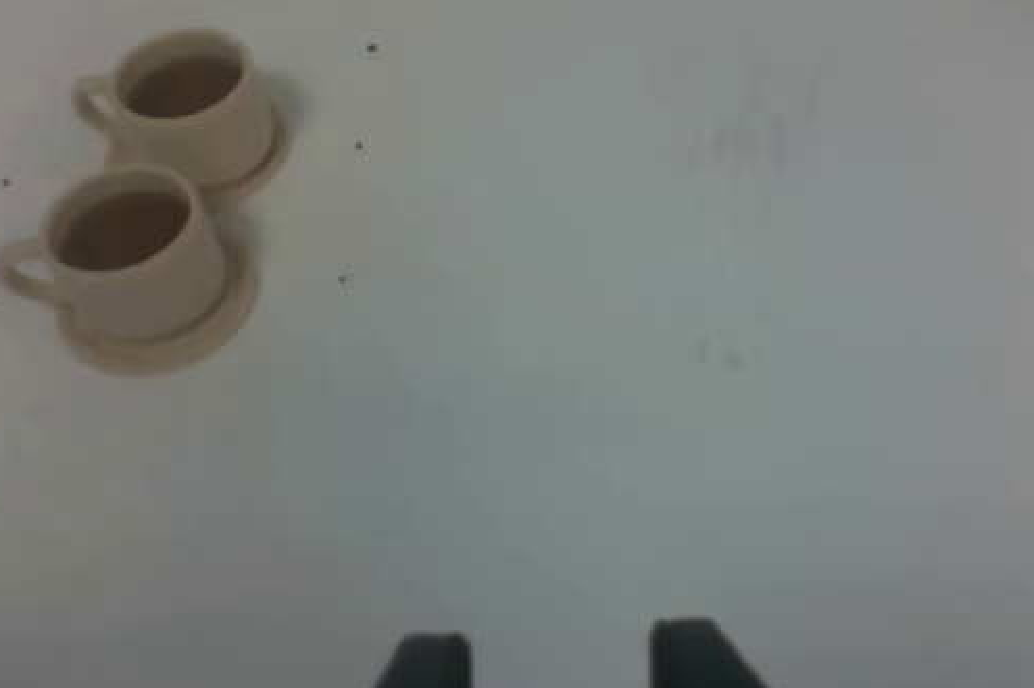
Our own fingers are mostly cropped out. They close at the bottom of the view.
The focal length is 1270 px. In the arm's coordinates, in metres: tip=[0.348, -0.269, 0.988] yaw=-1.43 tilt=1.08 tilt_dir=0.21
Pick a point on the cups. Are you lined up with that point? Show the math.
Cups: at (130, 234)
Where the gripper would land if it went straight down: below the picture
Error right in the picture ≈ -0.154 m
Error up in the picture ≈ 0.276 m
Picture right, in the arm's axes = (cos(yaw), sin(yaw)) = (cos(-1.43), sin(-1.43)) = (0.140, -0.990)
Picture up, in the arm's axes = (-sin(yaw), cos(yaw)) = (0.990, 0.140)
Move = error right · picture right + error up · picture up = -0.154 · (0.140, -0.990) + 0.276 · (0.990, 0.140) = (0.252, 0.191) m
Target = tip + move = (0.348, -0.269) + (0.252, 0.191) = (0.600, -0.078) m
Length of the move = √(0.252² + 0.191²) = 0.316 m
Lined up (within 0.02 m)? 0.316 ≥ 0.02, so no
